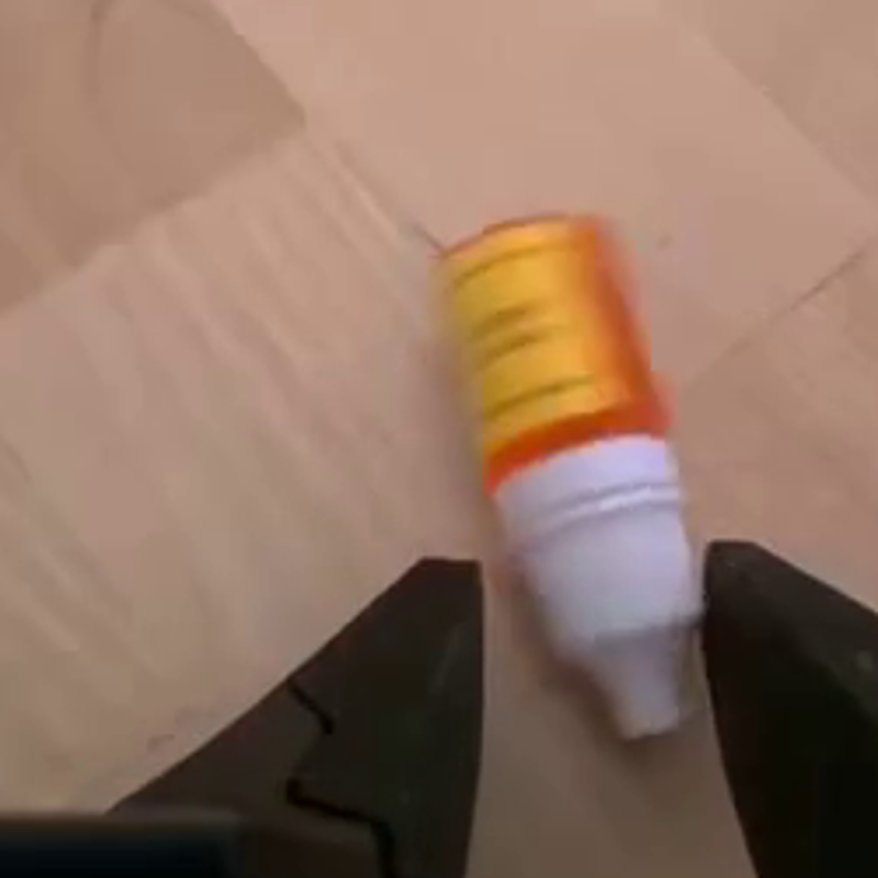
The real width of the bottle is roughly 0.7 inches.
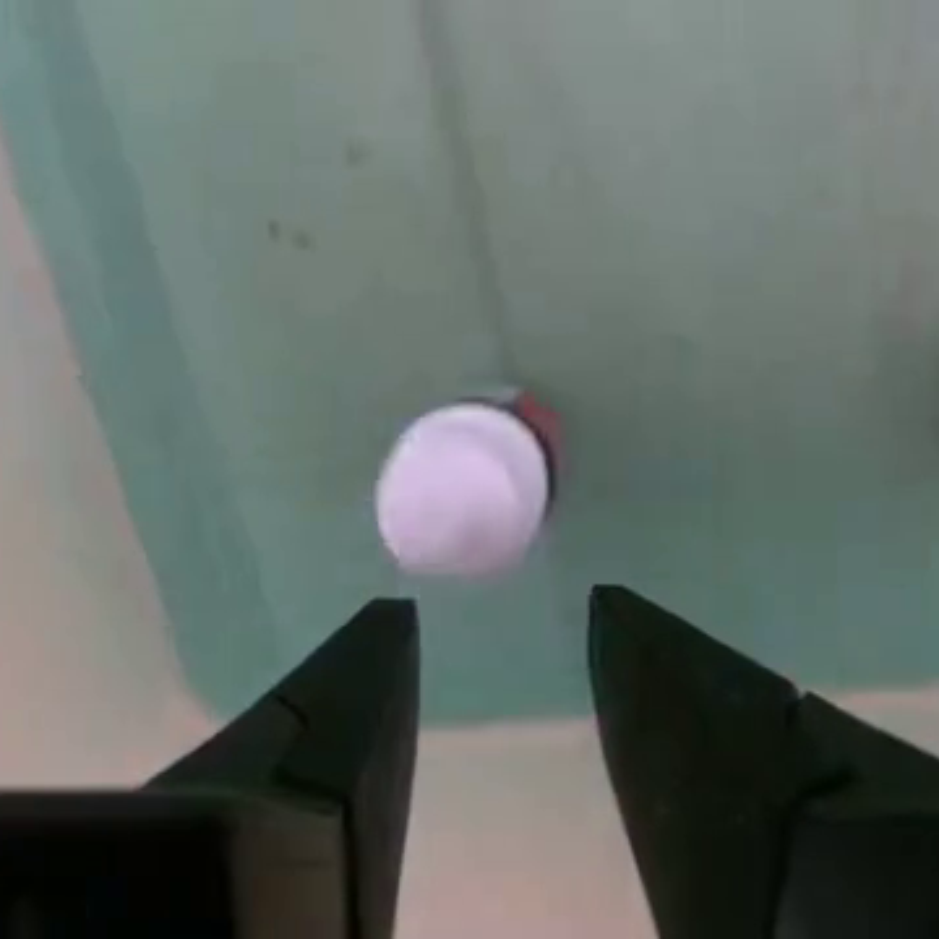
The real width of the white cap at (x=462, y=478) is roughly 0.7 inches.
